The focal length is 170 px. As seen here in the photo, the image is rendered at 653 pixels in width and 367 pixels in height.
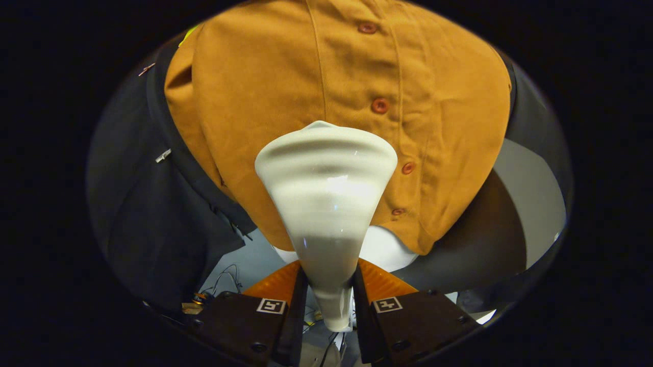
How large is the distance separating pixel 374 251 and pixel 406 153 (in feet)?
0.710

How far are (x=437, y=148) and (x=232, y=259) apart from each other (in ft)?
4.992

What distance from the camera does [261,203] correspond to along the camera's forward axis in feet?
0.628

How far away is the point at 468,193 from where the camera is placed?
177mm

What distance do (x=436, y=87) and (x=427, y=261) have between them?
1.207 feet

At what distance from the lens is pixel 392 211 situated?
20.5cm

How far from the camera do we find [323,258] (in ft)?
0.367

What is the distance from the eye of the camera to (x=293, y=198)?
117 millimetres

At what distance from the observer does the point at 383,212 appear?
208mm

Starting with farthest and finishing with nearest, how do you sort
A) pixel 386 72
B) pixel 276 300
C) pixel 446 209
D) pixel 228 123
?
pixel 446 209, pixel 228 123, pixel 386 72, pixel 276 300

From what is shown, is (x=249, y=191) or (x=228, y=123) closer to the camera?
(x=228, y=123)

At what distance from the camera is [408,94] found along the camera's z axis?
116mm

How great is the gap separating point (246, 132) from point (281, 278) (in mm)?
154

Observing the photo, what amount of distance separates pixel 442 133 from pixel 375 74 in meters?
0.098

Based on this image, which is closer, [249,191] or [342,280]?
[342,280]

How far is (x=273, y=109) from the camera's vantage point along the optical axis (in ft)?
0.436

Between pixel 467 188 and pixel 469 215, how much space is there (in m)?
0.062

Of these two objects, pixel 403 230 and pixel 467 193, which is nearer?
pixel 467 193

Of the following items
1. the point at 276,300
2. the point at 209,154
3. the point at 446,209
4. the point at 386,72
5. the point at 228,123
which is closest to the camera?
the point at 276,300

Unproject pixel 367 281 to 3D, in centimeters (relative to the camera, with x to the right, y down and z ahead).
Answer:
(2.5, 7.2, 9.8)

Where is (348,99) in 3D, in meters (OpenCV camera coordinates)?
(0.016, -0.094, 0.129)

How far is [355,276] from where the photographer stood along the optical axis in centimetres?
11.0

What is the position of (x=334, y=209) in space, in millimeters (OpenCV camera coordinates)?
(3, 15, 115)
